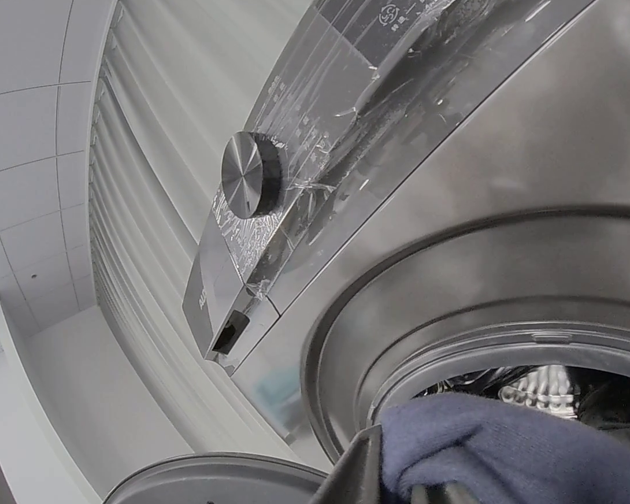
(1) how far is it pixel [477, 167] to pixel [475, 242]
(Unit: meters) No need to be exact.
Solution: 0.04 m
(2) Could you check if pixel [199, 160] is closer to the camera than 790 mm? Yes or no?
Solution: no
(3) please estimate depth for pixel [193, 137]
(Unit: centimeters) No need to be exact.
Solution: 115 cm
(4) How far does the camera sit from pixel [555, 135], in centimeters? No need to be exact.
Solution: 9 cm
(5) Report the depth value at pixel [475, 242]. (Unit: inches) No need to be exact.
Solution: 5 in
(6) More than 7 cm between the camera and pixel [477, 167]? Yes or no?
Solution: yes
